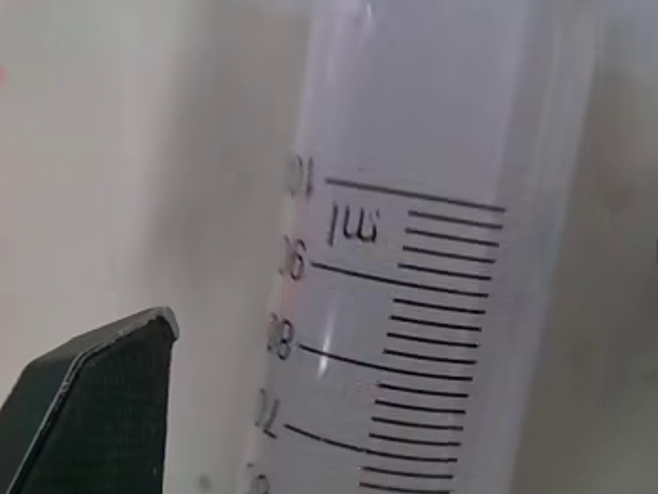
Input: Give the depth of the spot at column 97, row 57 relative to the camera.
Output: I'd estimate 0.120 meters.
Input: Is the distance from the camera to the spot at column 413, row 474 smaller than the distance from the camera to the spot at column 225, row 141?
Output: Yep.
Input: I need the actual distance from the spot at column 371, row 305 to the spot at column 225, row 141, not the on-screen one.
Output: approx 0.041 meters
Input: What is the depth value of the spot at column 519, row 33?
Output: 0.085 meters or so.
Input: At what distance from the camera does the spot at column 371, row 305 appear?
Output: Somewhere near 0.089 meters.
Input: Quick one: depth of the spot at column 345, row 180?
Output: I'd estimate 0.089 meters.
Input: So how far away from us is the spot at column 649, row 35 in this picture?
Output: It's 0.099 meters away.
